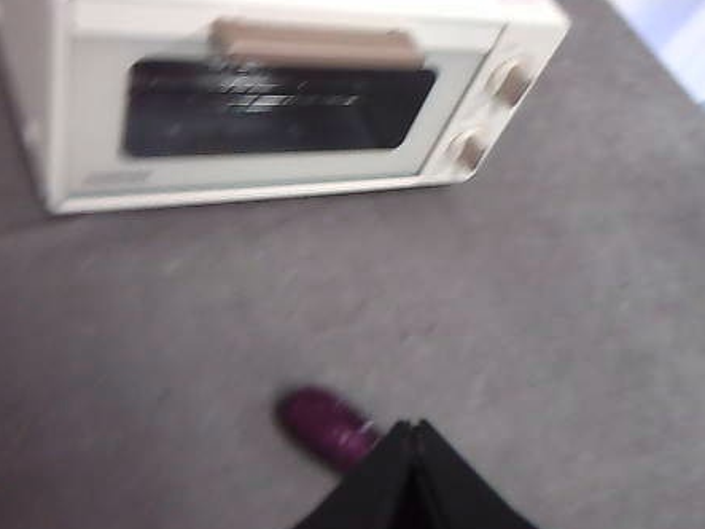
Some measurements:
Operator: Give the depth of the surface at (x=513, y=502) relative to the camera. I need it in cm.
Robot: Approximately 51.4 centimeters.
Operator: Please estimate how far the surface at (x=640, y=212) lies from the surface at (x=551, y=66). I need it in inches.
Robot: Approximately 9.6 inches.
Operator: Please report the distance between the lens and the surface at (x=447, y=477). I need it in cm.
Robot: Estimated at 10.3 centimeters.
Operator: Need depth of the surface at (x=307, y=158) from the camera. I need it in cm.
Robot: It's roughly 56.7 centimeters from the lens.
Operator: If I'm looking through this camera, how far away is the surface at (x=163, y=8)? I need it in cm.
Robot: It's 40.6 centimeters away.
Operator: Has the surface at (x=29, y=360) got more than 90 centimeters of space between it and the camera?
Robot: No.
